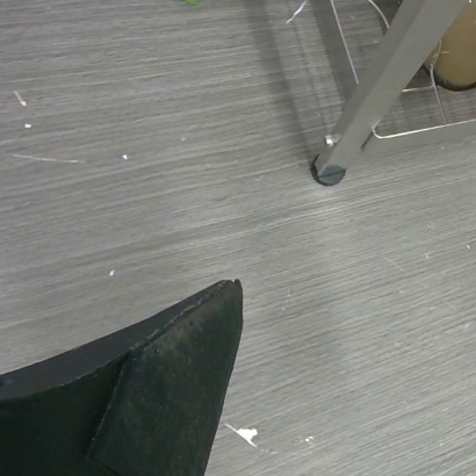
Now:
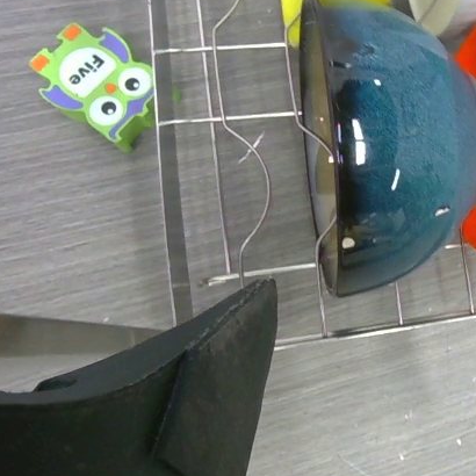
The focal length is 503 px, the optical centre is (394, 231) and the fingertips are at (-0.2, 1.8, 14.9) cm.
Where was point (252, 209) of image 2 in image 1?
[301, 60]
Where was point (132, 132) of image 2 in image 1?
out of view
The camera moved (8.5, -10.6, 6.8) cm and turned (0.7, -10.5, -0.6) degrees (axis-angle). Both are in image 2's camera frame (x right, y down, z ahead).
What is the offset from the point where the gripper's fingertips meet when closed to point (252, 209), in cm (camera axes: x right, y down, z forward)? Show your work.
Same point in image 1: (301, 60)
Lens distortion: small
Corrected for the turn = (301, 60) rotated by (-0.7, 10.5, 0.6) degrees = (396, 69)
Shift in x = 396 - 252 = 144 px
Pixels from centre = 396 - 394 = 2 px
Depth = (focal length * move right - pixels from centre * move ahead) / shift = (503 * 8.5 - 2 * 6.8) / 144 = (4275.5 - 13.6) / 144 = 4261.9 / 144 = 29.6 cm
Right of the camera = (x - centre x) * depth / focal length = (252 - 394) * 29.6 / 503 = -8.4 cm
Down from the camera = (y - centre y) * depth / focal length = (209 - 231) * 29.6 / 503 = -1.3 cm
Offset = (right, down, depth) - fingertips = (-8.4, -1.3, 29.6) - (-0.2, 1.8, 14.9) = (-8.2, -3.1, 14.7) cm
Between the fingers? no
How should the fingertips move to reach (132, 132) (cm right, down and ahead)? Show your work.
Same point in image 1: out of view, so can't triangulate
Estimated depth ~ 28.7 cm
Right of the camera ~ -15.1 cm
Down from the camera ~ -5.7 cm
Offset = (right, down, depth) - fingertips = (-15.1, -5.7, 28.7) - (-0.2, 1.8, 14.9) = (-14.9, -7.5, 13.8) cm
Between the fingers? no
